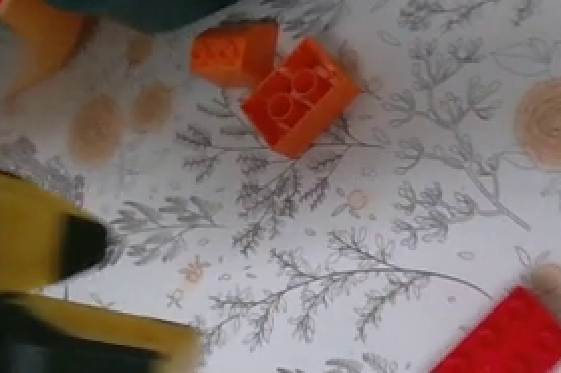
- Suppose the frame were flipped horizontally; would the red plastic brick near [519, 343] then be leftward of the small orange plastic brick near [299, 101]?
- Yes
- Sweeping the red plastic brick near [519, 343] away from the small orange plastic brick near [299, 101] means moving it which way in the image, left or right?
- Right
